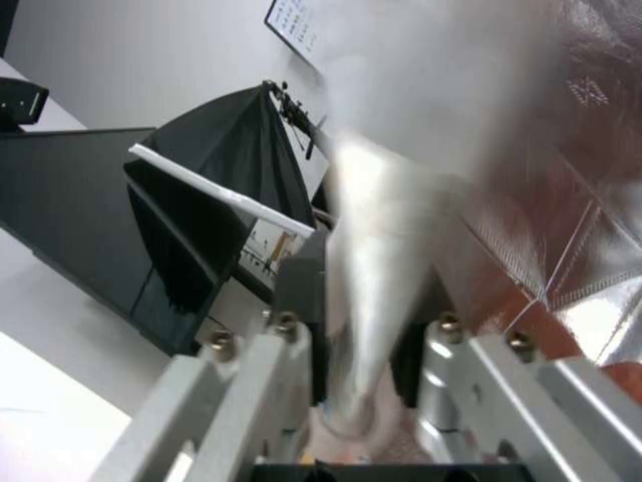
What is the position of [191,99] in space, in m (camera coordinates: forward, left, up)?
(2.443, 0.995, 0.822)

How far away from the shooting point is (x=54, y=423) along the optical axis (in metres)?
0.728

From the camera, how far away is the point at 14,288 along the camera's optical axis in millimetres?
744

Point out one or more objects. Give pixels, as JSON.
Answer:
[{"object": "cup", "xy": [374, 221]}]

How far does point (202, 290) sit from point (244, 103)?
0.567 m

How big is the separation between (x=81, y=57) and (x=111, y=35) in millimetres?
285

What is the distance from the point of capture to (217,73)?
7.820 feet

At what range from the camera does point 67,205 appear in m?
0.766

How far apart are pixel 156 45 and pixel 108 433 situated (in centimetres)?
228.3

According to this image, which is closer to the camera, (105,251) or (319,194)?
(105,251)

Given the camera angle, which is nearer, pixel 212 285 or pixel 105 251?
pixel 105 251

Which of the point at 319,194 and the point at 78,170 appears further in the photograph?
the point at 319,194

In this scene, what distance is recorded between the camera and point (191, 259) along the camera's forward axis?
3.145 feet

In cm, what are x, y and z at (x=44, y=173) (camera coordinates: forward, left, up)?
(77.6, 67.4, 12.8)

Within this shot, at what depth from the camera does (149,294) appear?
774mm

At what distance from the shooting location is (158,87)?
244.6 centimetres

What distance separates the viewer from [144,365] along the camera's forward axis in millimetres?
831

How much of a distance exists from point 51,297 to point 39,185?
204mm
